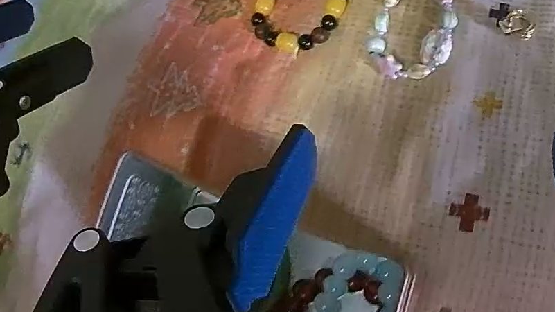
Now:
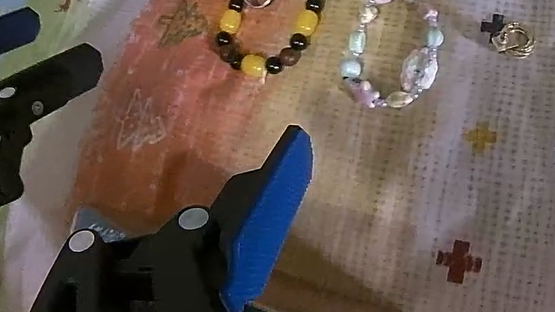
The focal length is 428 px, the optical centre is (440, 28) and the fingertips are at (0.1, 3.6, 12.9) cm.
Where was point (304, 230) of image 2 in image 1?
[330, 186]
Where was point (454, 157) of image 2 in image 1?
[465, 120]
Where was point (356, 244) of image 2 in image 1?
[377, 198]
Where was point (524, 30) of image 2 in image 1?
[526, 17]
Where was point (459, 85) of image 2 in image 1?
[470, 61]
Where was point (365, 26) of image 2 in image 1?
[389, 10]
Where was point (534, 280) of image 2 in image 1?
[536, 227]
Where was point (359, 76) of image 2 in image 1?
[383, 51]
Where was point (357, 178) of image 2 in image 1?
[380, 139]
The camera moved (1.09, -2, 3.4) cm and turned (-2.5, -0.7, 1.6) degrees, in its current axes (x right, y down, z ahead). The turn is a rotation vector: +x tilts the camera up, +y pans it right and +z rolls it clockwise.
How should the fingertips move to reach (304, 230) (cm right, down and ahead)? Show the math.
Match in image 1: (330, 186)
Lens distortion: too large to triangulate
Depth ≈ 17.7 cm
Right of the camera ≈ -6.4 cm
Down from the camera ≈ 9.5 cm
Offset = (right, down, depth) − fingertips = (-6.4, 9.5, 17.7) − (0.1, 3.6, 12.9) = (-6.5, 5.9, 4.8) cm
Would closing now pinch that exact spot? no
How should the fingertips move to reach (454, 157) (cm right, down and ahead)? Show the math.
Match in image 1: (465, 120)
Lens distortion: small
With the camera's turn undone = (465, 120) rotated by (2.5, 0.7, -1.6) degrees = (472, 100)
Disparity in y = 100 − 157 = -57 px
Pixels from centre = 100 − 28 = 72 px
Depth = (focal length × move down − pixels from centre × move ahead) ÷ disparity = (428 × (-2) − 72 × 3.4) ÷ (-57) = (-856 − 244.8) ÷ (-57) = -1100.8 ÷ (-57) = 19.3 cm
Right of the camera ≈ 0.6 cm
Down from the camera ≈ 6.0 cm
Offset = (right, down, depth) − fingertips = (0.6, 6.0, 19.3) − (0.1, 3.6, 12.9) = (0.5, 2.4, 6.4) cm
Would closing now pinch that exact spot? no
